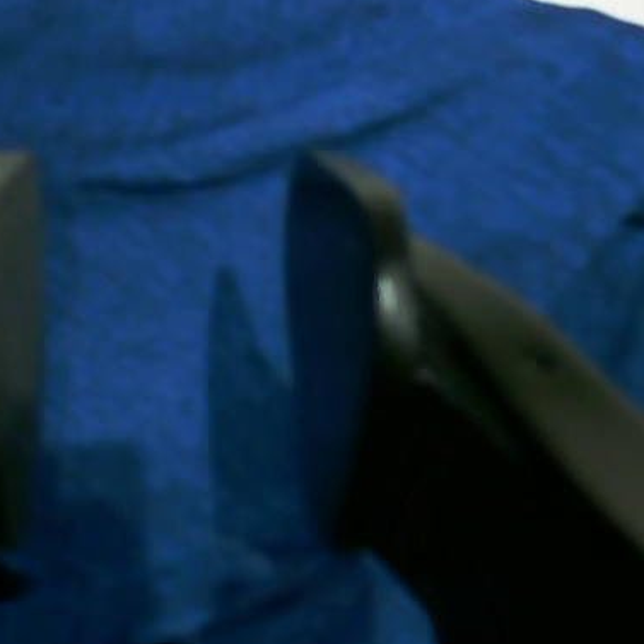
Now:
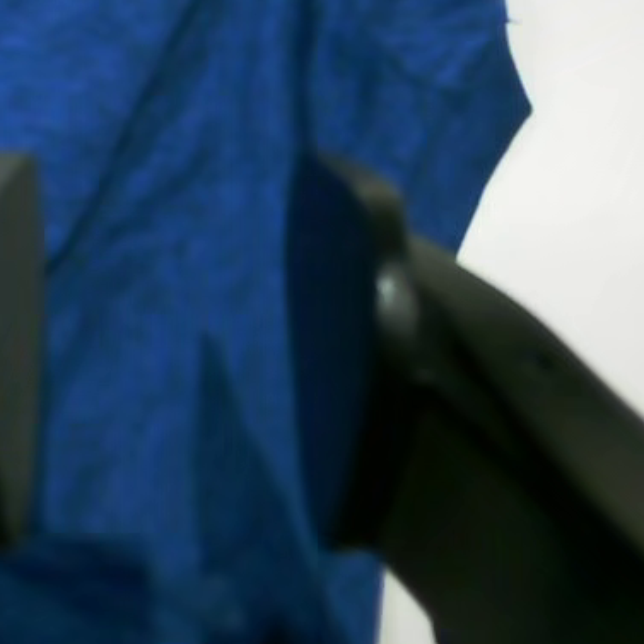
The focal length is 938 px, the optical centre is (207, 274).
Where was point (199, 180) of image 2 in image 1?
hidden
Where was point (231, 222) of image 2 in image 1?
hidden
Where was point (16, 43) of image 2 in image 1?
hidden
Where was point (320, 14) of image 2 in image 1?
out of view
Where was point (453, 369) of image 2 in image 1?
on the gripper
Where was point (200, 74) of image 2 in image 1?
hidden
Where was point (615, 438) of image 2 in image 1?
on the gripper
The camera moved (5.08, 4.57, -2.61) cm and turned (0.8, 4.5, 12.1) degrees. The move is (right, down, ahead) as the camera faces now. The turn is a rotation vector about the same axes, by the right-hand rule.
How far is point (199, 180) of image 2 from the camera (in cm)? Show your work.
Same point in image 1: hidden, so can't triangulate
Depth by eye ≈ 19.2 cm
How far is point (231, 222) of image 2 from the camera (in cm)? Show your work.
Same point in image 1: hidden, so can't triangulate
Depth by eye ≈ 19.2 cm
